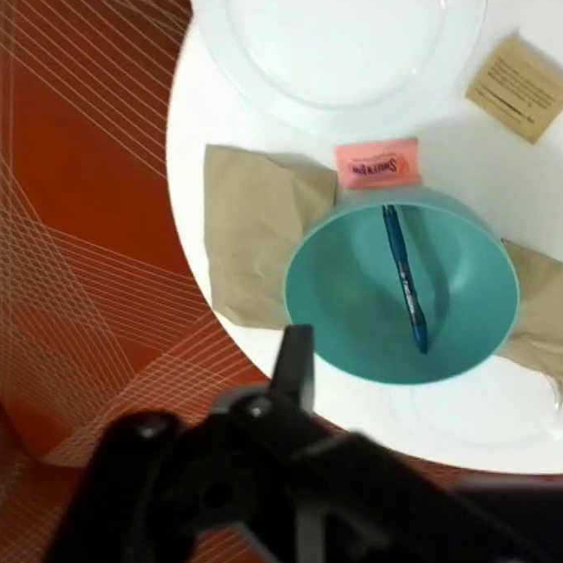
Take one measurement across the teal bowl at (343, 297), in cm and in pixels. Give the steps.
Actual size ≈ 16.3 cm
Opposite edges: (331, 215), (475, 365)
Size in pixels = √((475 − 331)² + (365 − 215)²) = 208 px
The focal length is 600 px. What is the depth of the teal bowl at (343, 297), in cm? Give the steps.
Depth = focal length × actual size ÷ size in pixels = 600 × 16.3 ÷ 208 = 47.0 cm
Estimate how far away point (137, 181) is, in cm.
79.0
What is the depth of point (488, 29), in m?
0.385
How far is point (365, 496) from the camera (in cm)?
8.4
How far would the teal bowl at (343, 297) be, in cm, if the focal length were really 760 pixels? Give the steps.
Depth = focal length × actual size ÷ size in pixels = 760 × 16.3 ÷ 208 = 59.6 cm
